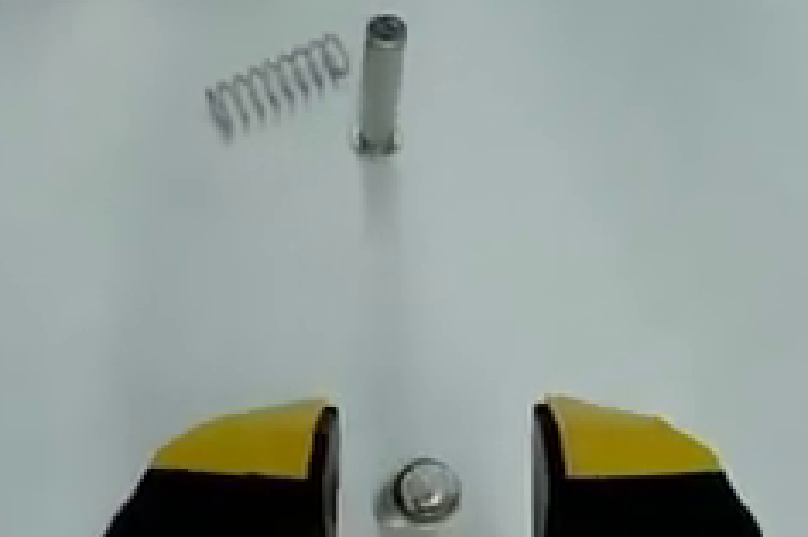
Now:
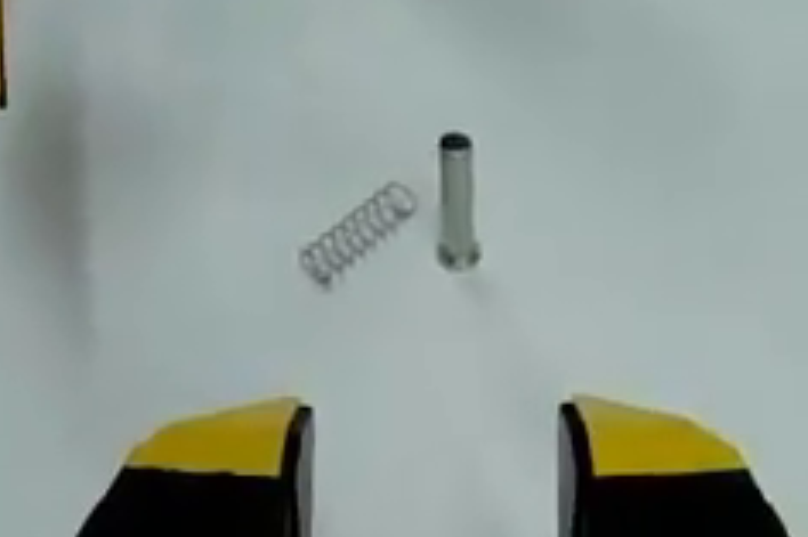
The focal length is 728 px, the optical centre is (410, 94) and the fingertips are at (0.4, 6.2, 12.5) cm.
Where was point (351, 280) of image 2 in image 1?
[255, 136]
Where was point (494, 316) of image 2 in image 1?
[400, 214]
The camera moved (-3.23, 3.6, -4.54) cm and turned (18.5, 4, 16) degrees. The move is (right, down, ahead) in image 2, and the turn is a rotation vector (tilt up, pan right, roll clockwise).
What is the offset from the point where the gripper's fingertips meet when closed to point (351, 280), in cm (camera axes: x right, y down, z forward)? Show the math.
Same point in image 1: (255, 136)
Lens distortion: small
Without the rotation = (255, 136) rotated by (-18.5, -4, -16) degrees = (240, 440)
Parallax in y = 440 - 280 = 160 px
Pixels from centre = 440 - 94 = 346 px
Depth = (focal length × move down - pixels from centre × move ahead) / parallax = (728 × 3.6 - 346 × (-4.54)) / 160 = (2620.8 - (-1570.84)) / 160 = 4191.64 / 160 = 26.2 cm
Right of the camera ≈ -2.2 cm
Down from the camera ≈ 6.9 cm
Offset = (right, down, depth) - fingertips = (-2.2, 6.9, 26.2) - (0.4, 6.2, 12.5) = (-2.6, 0.7, 13.7) cm
Would the fingertips close on that exact spot? no
